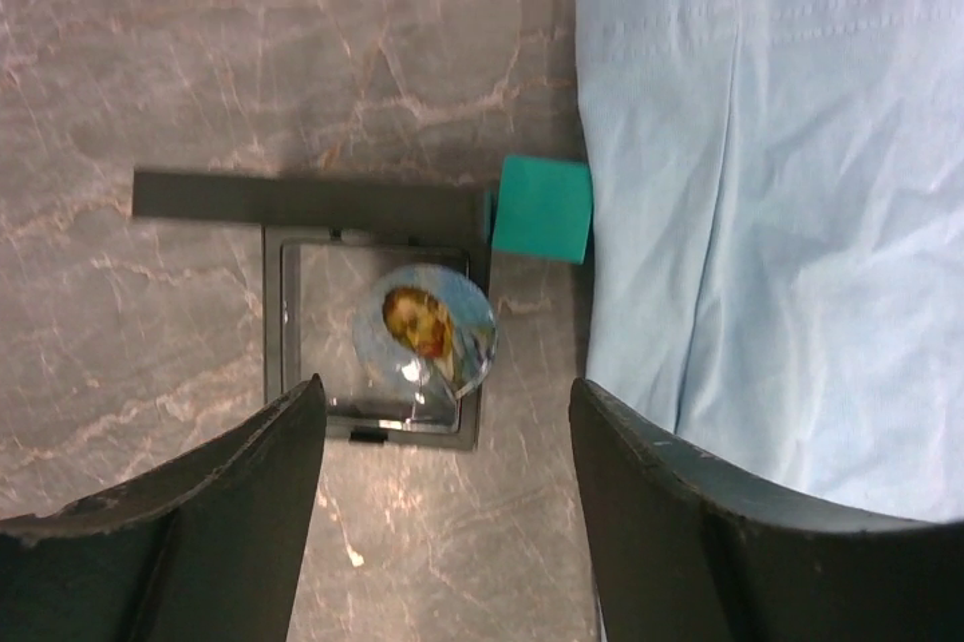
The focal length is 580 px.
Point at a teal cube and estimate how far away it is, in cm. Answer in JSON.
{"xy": [542, 226], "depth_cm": 15.3}
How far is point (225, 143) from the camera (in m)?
0.18
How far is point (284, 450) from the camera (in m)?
0.11
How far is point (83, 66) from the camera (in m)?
0.18
